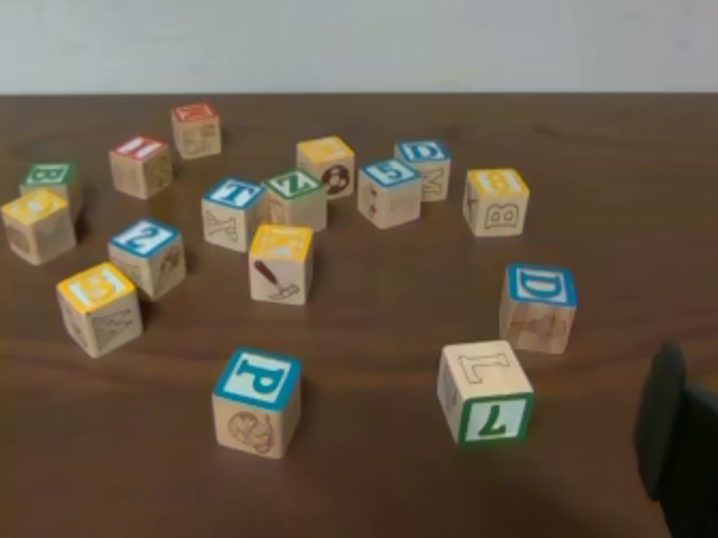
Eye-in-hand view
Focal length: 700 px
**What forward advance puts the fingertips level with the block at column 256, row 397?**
~15 centimeters

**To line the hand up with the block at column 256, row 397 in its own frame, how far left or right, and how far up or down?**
left by 1 centimeter and down by 12 centimeters

